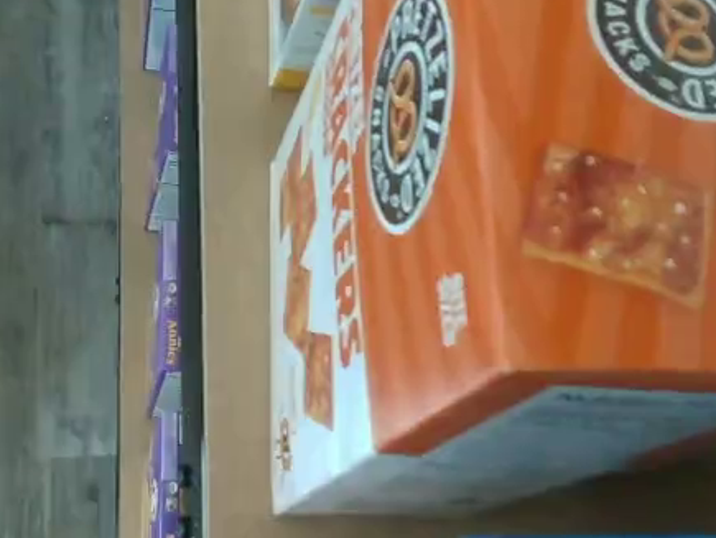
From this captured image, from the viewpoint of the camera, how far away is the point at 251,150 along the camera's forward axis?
0.40 metres

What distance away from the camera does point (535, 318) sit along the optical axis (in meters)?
0.17

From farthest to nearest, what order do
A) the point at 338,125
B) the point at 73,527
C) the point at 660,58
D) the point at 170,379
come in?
the point at 73,527, the point at 170,379, the point at 338,125, the point at 660,58

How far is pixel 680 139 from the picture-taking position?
0.18 m

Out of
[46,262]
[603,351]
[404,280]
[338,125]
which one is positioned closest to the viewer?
[603,351]

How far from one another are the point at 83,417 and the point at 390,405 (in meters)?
0.88

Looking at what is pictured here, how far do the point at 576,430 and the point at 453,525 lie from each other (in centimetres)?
16.6

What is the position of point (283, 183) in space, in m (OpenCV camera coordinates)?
(-0.027, -0.031, 0.359)

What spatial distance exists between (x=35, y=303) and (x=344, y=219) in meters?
0.88

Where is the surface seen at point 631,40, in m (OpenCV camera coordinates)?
(0.052, -0.043, 0.190)

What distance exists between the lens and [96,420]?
3.428ft

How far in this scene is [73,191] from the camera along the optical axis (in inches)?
44.25

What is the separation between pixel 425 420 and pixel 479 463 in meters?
0.05

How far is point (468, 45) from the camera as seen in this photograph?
0.616ft

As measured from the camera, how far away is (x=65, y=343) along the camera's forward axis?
106.4 centimetres

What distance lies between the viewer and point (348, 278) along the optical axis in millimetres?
259

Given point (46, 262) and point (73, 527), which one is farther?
point (46, 262)

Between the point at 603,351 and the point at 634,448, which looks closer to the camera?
the point at 603,351

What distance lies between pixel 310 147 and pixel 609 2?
13.7cm

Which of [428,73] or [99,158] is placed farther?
[99,158]

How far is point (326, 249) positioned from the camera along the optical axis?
0.28m

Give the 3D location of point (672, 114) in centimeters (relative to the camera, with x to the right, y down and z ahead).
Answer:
(5.8, -2.9, 18.6)

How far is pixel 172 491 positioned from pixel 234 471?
45.2 centimetres
